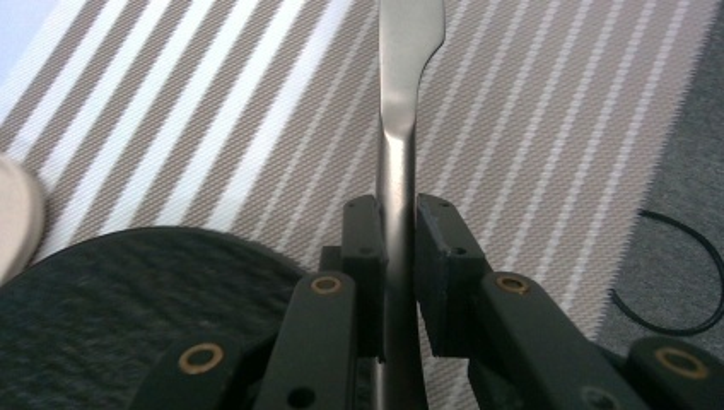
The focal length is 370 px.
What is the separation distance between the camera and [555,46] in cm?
16.9

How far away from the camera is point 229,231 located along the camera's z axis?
16.5 cm

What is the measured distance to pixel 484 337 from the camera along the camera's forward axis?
0.231ft

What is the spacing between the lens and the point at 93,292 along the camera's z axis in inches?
5.75

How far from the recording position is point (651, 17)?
16.8 centimetres

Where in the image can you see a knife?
(402, 111)

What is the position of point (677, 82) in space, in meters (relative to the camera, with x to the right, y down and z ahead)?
(0.138, -0.053, 0.161)

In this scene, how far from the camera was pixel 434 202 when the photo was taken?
0.10 m

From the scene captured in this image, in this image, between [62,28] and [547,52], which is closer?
[547,52]

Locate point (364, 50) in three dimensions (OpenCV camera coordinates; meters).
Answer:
(0.002, -0.073, 0.177)

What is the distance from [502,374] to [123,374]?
14.5cm

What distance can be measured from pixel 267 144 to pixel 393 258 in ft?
0.33

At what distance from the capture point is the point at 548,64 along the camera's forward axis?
0.550 ft

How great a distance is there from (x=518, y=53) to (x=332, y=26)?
89mm

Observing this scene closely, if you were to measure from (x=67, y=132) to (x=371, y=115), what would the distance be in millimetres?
151

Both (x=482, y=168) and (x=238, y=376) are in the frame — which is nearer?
(x=238, y=376)

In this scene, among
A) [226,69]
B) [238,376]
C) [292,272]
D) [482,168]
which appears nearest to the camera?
[238,376]

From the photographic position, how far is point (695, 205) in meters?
0.69
